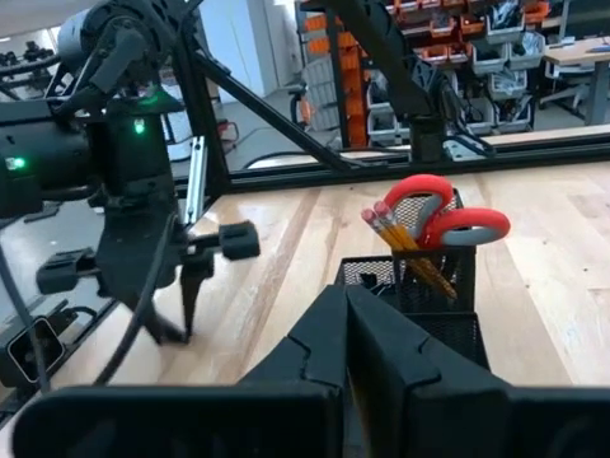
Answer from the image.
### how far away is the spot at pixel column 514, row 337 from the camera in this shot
0.316 metres

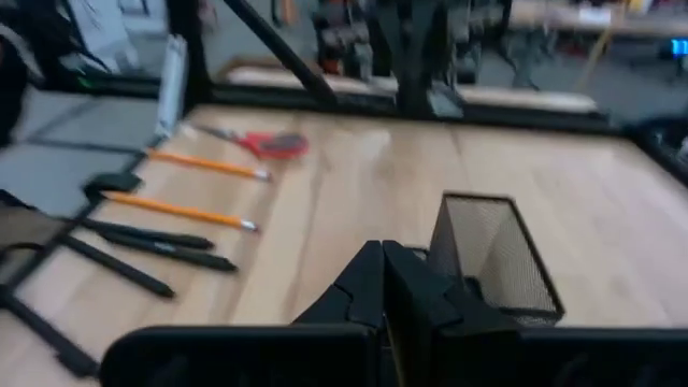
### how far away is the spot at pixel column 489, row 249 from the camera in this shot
0.264 metres

